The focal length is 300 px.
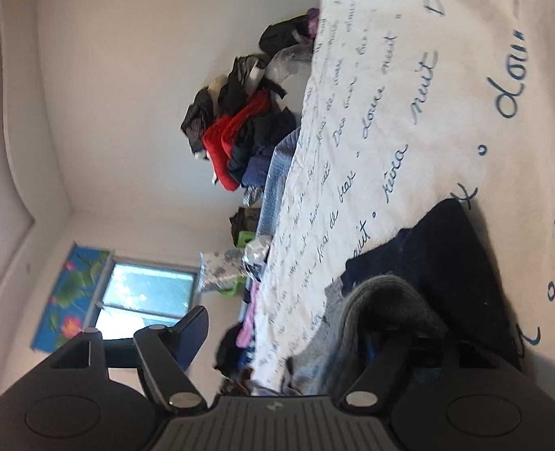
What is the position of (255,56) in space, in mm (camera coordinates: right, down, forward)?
(-157, -1231, 1944)

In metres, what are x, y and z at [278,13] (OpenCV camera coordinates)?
(0.010, -1.509, 1.754)

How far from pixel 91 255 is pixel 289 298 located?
3.00 meters

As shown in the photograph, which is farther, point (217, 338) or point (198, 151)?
point (217, 338)

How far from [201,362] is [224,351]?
1170 mm

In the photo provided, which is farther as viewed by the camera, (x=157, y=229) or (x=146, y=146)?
(x=157, y=229)

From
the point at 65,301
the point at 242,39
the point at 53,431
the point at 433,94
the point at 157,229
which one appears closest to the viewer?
the point at 53,431

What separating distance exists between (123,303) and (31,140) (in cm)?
182.7

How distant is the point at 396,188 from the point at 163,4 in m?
2.36

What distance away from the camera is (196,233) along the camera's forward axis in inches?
124.02

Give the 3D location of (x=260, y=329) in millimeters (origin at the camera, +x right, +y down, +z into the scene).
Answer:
(-45, 270, 753)

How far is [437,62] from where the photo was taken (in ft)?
0.41

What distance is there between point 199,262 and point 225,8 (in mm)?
2308

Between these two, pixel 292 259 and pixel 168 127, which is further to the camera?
pixel 168 127

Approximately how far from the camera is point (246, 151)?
1718mm

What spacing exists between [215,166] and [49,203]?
2119mm

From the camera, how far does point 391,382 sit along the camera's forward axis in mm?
60

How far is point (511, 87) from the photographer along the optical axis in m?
0.08

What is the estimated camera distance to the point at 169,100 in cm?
220.4

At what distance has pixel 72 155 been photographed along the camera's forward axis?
250.1 centimetres

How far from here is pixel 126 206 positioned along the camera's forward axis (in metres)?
2.96

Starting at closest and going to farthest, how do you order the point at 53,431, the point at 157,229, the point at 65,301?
1. the point at 53,431
2. the point at 65,301
3. the point at 157,229

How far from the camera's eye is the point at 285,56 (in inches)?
63.50
